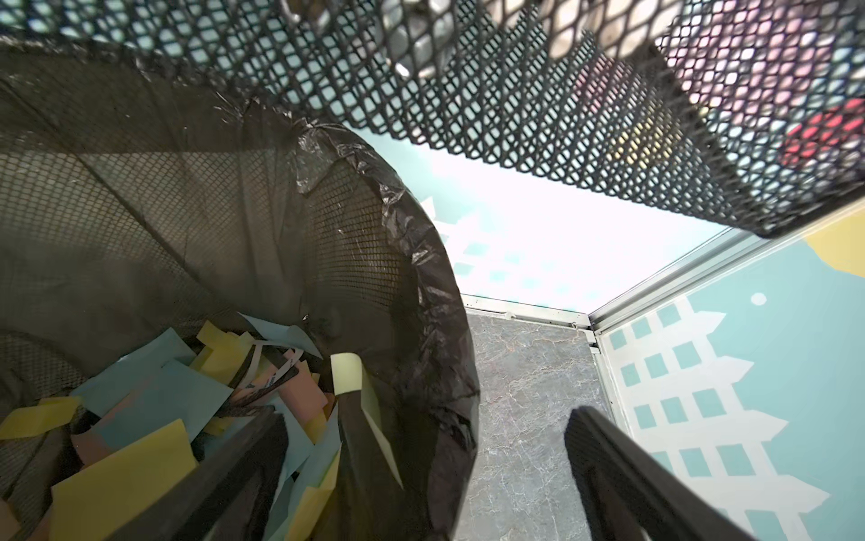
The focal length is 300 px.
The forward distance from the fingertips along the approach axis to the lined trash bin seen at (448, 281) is 44mm.
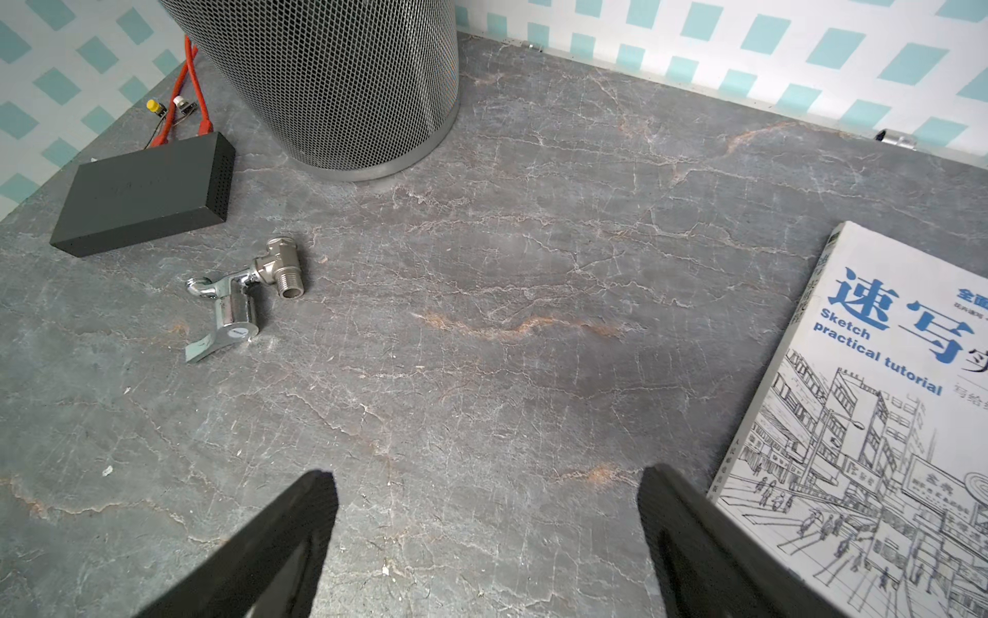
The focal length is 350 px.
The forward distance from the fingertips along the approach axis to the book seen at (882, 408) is 126mm.
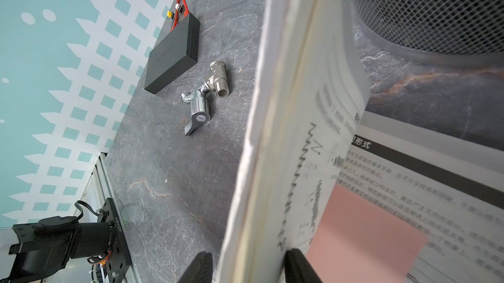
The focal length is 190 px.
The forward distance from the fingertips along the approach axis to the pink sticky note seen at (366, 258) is 38mm.
